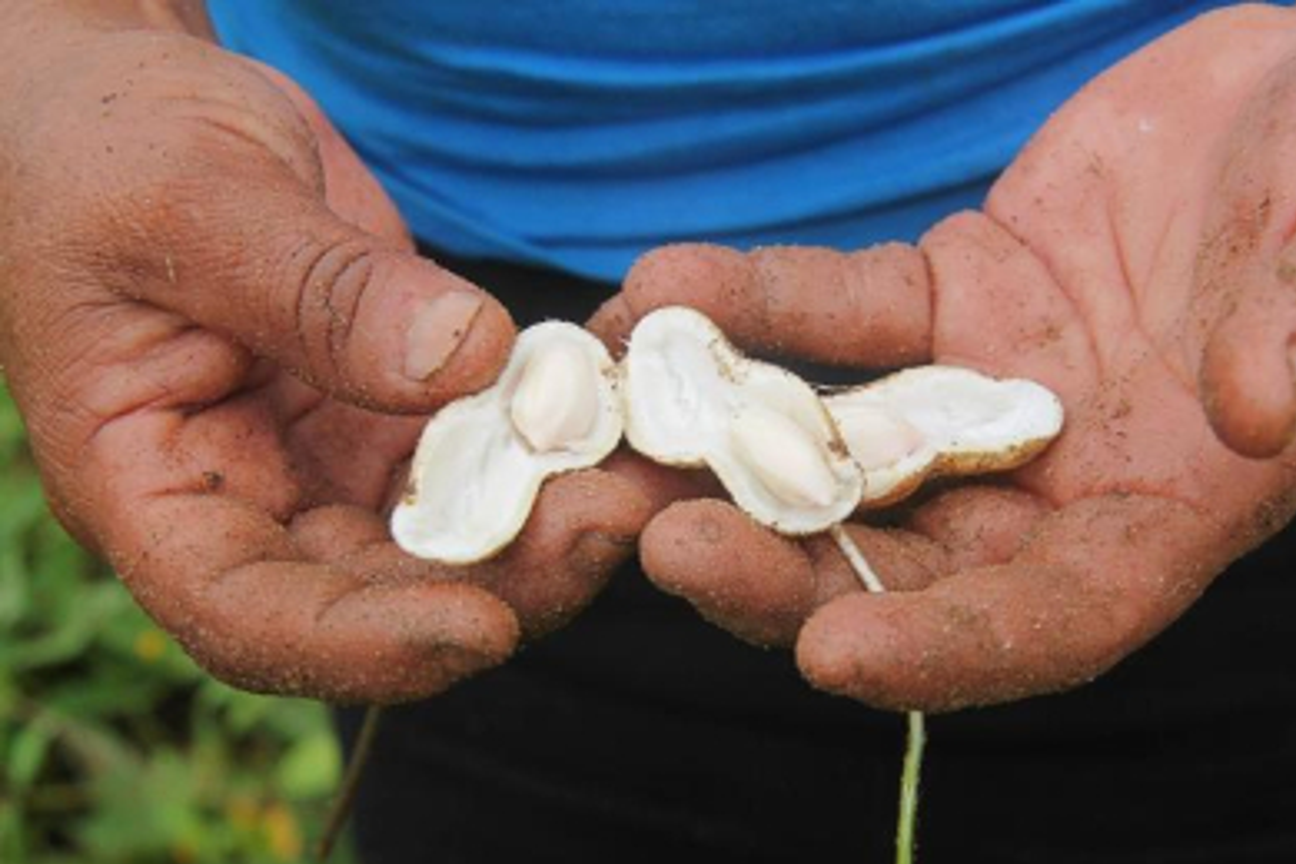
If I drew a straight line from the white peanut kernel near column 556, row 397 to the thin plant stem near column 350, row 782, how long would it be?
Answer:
9.7 centimeters
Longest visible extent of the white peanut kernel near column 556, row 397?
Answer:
1.8 centimeters
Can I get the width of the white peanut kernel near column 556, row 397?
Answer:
1.3 centimeters
